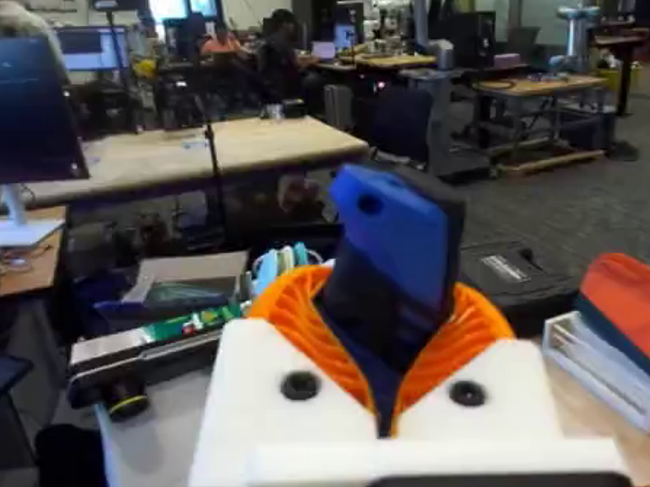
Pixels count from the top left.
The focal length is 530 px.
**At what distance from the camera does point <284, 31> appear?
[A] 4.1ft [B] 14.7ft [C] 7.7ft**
[B] 14.7ft

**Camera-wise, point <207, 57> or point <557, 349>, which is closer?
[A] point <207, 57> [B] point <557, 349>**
[B] point <557, 349>

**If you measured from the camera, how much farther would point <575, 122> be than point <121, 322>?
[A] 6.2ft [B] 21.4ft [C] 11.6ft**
[C] 11.6ft

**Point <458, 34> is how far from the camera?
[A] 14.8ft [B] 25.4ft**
[A] 14.8ft

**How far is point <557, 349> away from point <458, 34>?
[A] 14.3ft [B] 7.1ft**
[A] 14.3ft

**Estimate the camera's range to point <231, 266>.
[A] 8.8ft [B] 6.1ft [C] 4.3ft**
[C] 4.3ft

